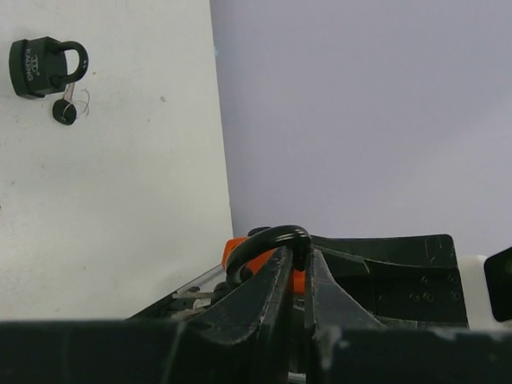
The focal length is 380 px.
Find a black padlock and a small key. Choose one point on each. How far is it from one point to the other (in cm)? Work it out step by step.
Black padlock: at (38, 64), depth: about 37.2 cm
Small key: at (63, 108), depth: about 43.1 cm
Offset across the image: about 3.1 cm
Depth offset = 43.1 - 37.2 = 5.9 cm
Total distance = sqrt(offset across the image^2 + depth offset^2) = sqrt(3.1^2 + 5.9^2) = 6.7 cm
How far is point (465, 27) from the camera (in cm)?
68.1
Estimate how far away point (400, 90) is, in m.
0.73
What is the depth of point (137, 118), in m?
0.55
